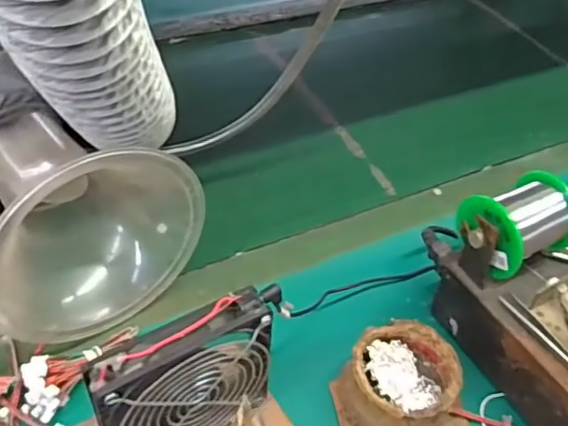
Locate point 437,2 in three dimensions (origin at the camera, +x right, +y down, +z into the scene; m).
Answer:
(0.266, -0.362, 1.024)

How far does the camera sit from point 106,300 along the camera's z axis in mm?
487

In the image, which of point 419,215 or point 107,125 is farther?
point 419,215

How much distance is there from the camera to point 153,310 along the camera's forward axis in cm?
54.2

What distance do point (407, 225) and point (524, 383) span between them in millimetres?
204

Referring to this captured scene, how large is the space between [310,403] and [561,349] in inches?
7.78

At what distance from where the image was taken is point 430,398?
0.480 meters

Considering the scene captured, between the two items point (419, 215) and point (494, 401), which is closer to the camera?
point (494, 401)

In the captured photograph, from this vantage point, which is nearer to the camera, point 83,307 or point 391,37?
point 83,307

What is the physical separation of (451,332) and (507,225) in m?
0.127

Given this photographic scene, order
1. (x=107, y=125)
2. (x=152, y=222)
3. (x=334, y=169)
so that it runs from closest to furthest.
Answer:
1. (x=107, y=125)
2. (x=152, y=222)
3. (x=334, y=169)

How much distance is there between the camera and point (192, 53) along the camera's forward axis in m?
0.878

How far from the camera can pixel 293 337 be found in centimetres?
53.1

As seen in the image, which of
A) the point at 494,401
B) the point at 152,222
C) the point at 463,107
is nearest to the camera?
the point at 494,401

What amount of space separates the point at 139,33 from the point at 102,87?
0.042 metres

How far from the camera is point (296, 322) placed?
1.771ft

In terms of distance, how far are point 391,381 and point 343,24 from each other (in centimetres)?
57.8

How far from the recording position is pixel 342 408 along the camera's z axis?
0.482m

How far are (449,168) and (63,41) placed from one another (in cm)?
61.5

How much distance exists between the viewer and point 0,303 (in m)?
0.442

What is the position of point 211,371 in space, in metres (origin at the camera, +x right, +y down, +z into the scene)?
(-0.049, 0.107, 0.417)

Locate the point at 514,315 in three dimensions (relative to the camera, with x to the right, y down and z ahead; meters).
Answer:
(0.183, 0.081, 0.473)

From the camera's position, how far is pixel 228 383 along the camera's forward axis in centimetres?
42.4
